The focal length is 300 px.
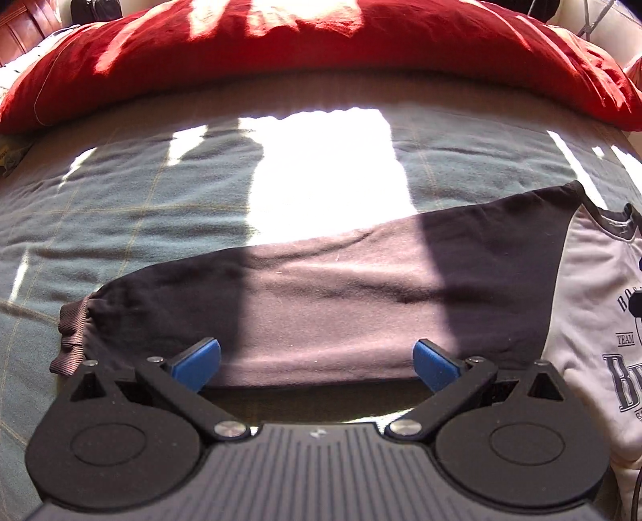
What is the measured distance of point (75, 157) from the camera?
377 mm

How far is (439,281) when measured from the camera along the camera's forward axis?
0.231 meters

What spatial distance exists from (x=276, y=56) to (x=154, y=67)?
22.4 centimetres

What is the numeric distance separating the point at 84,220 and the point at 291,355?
0.318 meters

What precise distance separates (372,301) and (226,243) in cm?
14.0

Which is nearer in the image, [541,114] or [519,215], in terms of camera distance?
[519,215]

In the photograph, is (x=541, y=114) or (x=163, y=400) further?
(x=541, y=114)

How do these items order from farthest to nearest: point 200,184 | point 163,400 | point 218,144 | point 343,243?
point 218,144, point 200,184, point 343,243, point 163,400

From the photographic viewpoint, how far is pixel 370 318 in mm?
221

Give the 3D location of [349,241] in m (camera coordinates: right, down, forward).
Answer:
(0.028, -0.024, 0.258)

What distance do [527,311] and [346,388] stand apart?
0.165 metres

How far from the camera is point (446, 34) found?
0.357 meters

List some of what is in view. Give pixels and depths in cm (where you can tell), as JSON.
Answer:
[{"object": "printed chest lettering", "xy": [621, 380]}, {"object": "ribbed cuff", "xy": [72, 332], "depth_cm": 20.7}]

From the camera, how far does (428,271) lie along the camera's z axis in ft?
0.783

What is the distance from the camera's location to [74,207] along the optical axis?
12.15 inches

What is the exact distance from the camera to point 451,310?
0.217 meters

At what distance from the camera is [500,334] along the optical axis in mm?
199

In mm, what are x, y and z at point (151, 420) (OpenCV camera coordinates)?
(-40, 36, 57)
